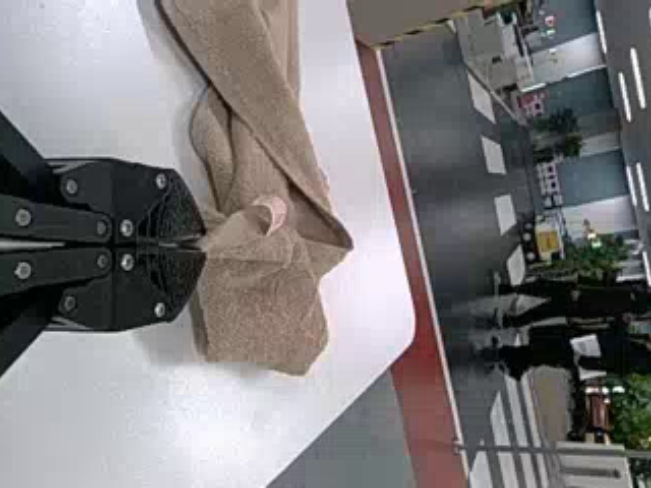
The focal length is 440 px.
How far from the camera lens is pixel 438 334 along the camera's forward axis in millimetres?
3151

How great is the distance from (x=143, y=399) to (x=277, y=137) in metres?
0.188

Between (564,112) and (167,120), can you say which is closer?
(167,120)

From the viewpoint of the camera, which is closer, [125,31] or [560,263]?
[125,31]

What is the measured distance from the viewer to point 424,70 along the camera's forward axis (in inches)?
163.53

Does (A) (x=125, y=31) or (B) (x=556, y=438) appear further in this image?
(B) (x=556, y=438)

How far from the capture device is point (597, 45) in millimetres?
11457

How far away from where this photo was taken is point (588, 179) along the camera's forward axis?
42.287ft

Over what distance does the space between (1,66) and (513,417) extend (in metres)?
5.529

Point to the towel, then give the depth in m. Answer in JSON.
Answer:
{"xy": [265, 306], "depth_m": 0.298}

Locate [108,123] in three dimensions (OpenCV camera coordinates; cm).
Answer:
(-12.0, -6.8, 25.3)

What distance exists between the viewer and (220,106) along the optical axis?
31.6 cm

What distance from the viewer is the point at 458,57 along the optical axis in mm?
5912

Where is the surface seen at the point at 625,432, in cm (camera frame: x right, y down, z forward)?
(611.5, 384.0, 857.1)

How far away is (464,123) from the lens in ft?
17.984

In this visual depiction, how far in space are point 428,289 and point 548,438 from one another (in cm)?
484.4

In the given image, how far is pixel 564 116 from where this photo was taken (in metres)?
12.754

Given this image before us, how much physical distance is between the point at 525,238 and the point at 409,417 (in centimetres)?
690.7
